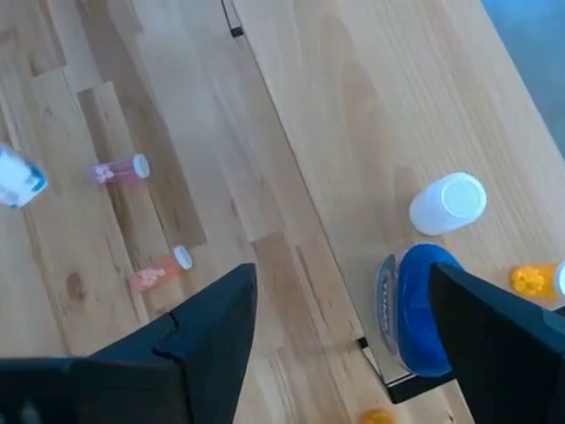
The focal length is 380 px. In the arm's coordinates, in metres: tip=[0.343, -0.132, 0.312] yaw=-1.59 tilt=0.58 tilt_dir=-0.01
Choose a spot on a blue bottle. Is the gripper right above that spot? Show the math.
Blue bottle: at (417, 309)
Going straight down, the gripper lands at: (323, 292)
Gap right in the image ≈ 0.041 m
Gap up in the image ≈ -0.011 m
Image right, in the arm's axes = (cos(yaw), sin(yaw)) = (cos(-1.59), sin(-1.59)) = (-0.019, -1.000)
Image up, in the arm's axes = (-sin(yaw), cos(yaw)) = (1.000, -0.019)
Move = gap right × image right + gap up × image up = 0.041 × (-0.019, -1.000) + (-0.011) × (1.000, -0.019) = (-0.012, -0.041) m
Target = tip + move = (0.343, -0.132) + (-0.012, -0.041) = (0.331, -0.173) m
Distance to move = √((-0.012)² + (-0.041)²) = 0.043 m
Lined up (within 0.02 m)? 0.043 ≥ 0.02, so no
